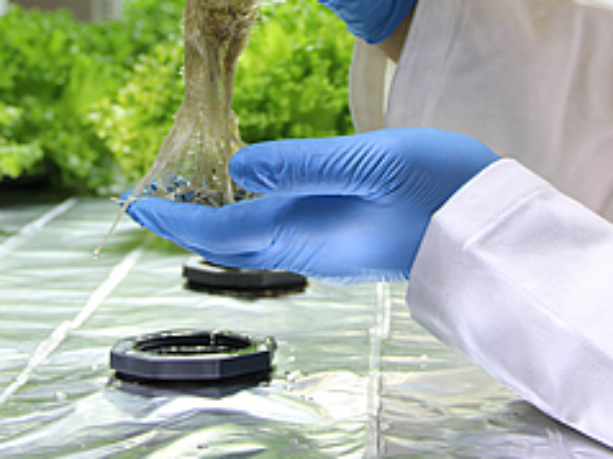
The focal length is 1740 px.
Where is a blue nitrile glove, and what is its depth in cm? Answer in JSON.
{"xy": [327, 203], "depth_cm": 98.5}
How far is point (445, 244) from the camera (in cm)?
92.3
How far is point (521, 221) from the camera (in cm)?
91.4
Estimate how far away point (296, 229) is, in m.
0.978
